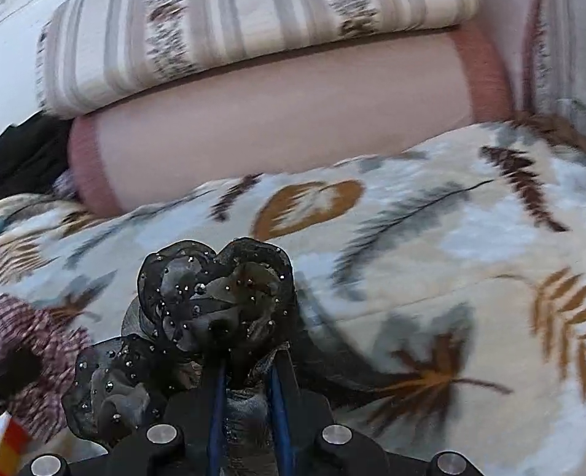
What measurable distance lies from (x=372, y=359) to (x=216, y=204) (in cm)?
33.6

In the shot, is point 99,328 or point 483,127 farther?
point 483,127

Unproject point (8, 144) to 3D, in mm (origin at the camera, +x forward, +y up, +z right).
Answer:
(683, 239, -659)

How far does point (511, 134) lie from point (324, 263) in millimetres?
382

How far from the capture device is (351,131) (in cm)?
57.1

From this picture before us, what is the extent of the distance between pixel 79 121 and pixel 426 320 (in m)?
0.661

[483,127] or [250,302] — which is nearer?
[250,302]

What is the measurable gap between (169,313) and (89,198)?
0.625 metres

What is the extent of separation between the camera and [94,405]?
10.6cm

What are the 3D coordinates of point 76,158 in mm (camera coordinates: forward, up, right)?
(610, 155, -398)

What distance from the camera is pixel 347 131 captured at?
0.572m

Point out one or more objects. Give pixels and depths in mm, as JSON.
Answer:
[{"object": "black scrunchie", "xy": [215, 300], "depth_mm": 105}]

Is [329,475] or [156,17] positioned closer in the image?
[329,475]

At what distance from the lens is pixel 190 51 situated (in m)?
0.484

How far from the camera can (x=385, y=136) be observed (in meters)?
0.574

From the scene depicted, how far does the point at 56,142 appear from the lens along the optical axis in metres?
0.672

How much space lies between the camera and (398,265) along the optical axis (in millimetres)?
340

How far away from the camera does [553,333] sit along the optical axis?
237 millimetres
